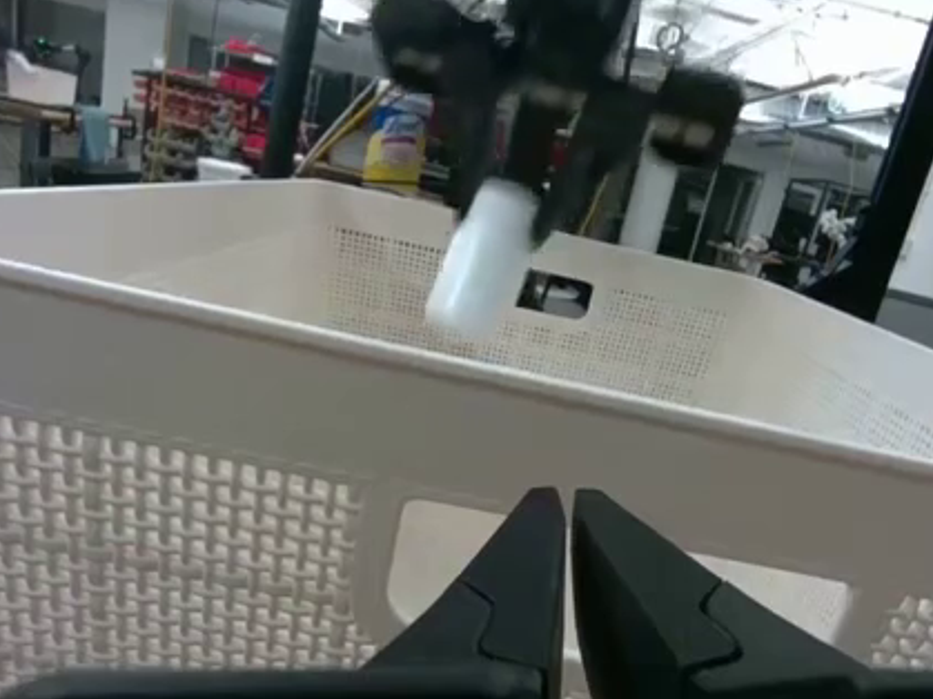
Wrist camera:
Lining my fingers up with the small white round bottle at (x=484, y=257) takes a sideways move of 2.0cm left.
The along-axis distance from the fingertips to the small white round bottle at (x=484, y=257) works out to 24.8cm.
